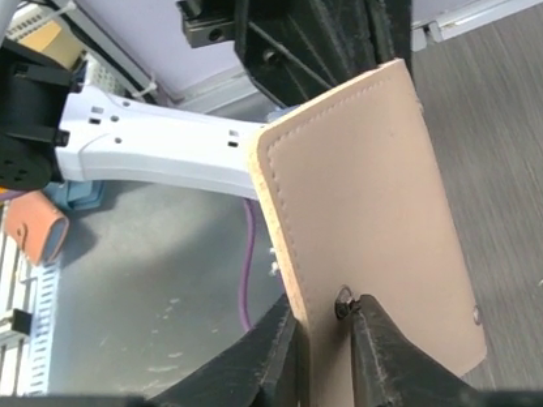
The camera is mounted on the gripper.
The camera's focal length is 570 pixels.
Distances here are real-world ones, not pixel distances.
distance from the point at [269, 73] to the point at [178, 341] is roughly 47.0cm
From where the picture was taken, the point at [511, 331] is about 46.9cm away.
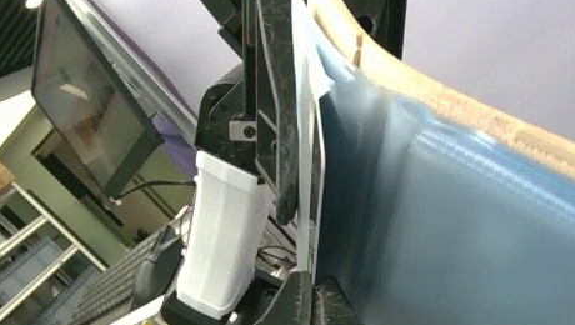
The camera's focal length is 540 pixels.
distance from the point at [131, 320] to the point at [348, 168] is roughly 57.8cm
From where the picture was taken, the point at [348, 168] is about 14.4cm away.
